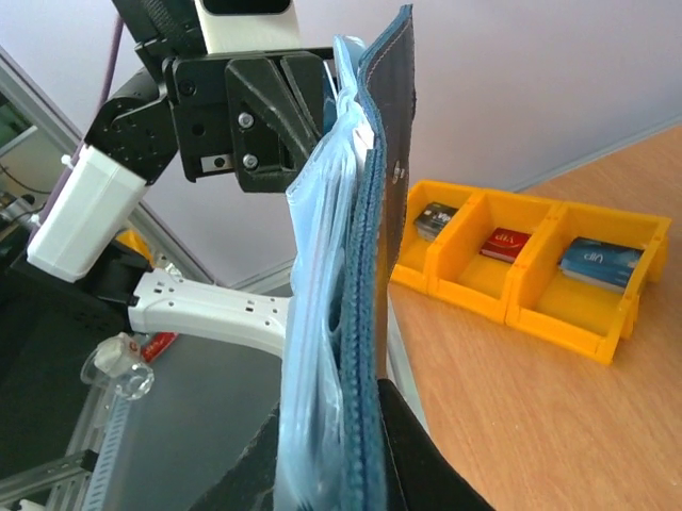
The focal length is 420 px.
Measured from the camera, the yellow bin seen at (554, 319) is 0.478 meters away.
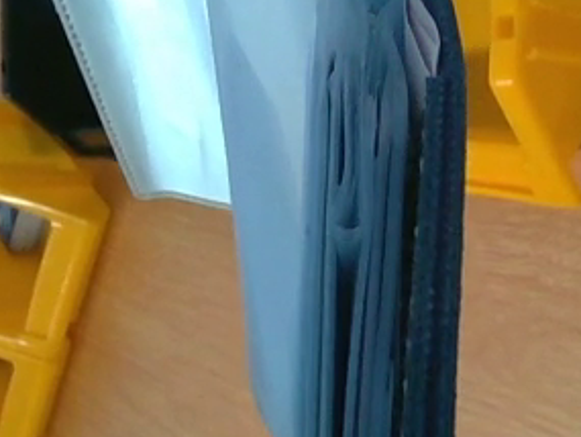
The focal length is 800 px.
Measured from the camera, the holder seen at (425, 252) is 0.065 meters away.
